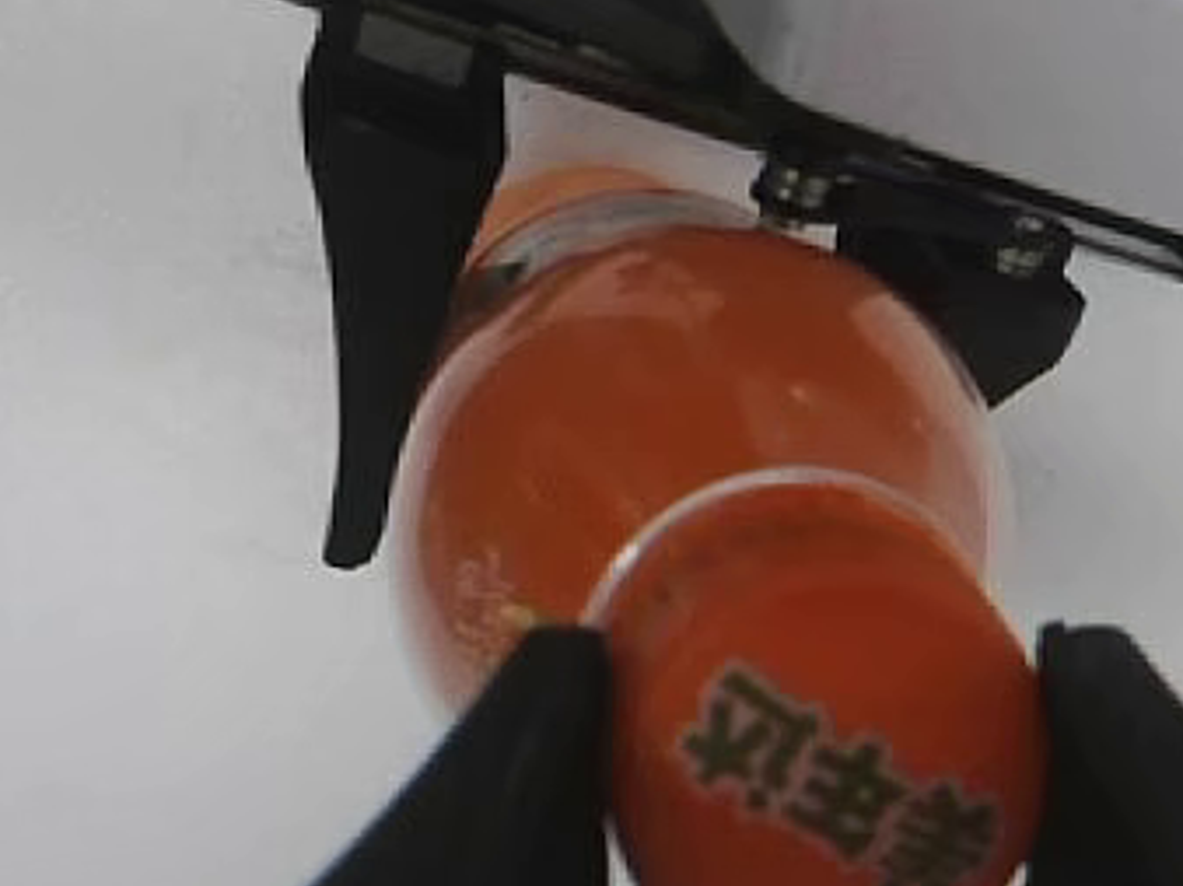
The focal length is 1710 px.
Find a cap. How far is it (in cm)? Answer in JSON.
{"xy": [824, 723], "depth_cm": 10.4}
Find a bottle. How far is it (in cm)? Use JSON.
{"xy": [691, 443], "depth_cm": 13.9}
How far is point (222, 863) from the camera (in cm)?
33.1
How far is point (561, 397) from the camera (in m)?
0.15
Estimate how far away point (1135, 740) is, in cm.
9.9
